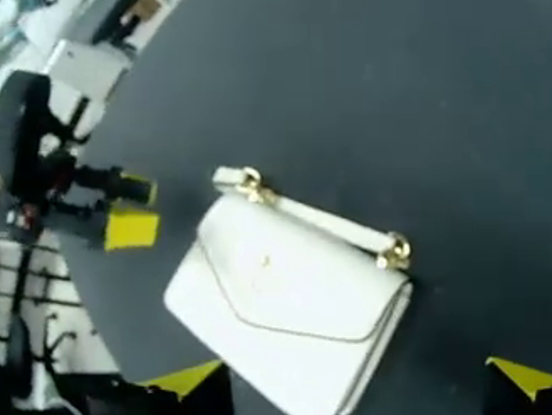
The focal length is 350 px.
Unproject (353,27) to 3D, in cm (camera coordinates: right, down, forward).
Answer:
(8.3, -22.0, 38.7)

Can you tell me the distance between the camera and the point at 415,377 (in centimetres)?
24.4

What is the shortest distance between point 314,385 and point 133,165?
46.5 centimetres

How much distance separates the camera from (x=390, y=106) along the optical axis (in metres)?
0.327

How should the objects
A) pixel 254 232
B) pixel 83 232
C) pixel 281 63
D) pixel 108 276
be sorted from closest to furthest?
pixel 83 232 → pixel 254 232 → pixel 281 63 → pixel 108 276

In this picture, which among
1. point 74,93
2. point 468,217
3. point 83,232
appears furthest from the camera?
point 74,93

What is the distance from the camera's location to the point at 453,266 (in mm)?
253

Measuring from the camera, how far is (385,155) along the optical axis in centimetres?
31.5

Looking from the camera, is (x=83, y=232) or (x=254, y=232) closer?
(x=83, y=232)

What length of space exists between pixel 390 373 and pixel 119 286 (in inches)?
16.28

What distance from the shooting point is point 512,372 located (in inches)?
3.06

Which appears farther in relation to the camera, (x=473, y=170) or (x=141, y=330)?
(x=141, y=330)

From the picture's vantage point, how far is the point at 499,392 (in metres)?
0.080

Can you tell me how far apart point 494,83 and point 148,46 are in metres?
0.690

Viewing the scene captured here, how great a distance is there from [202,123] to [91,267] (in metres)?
0.327

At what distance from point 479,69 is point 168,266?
0.420 metres

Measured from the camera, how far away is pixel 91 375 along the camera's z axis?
1.226 metres

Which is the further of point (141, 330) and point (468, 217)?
point (141, 330)

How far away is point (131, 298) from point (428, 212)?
41.3 centimetres

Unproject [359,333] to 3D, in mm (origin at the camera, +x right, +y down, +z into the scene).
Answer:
(56, 87, 229)

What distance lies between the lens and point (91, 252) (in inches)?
22.95

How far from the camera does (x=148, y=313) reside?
446mm

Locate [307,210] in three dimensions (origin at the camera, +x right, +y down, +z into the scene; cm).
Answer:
(3.0, 0.3, 33.5)
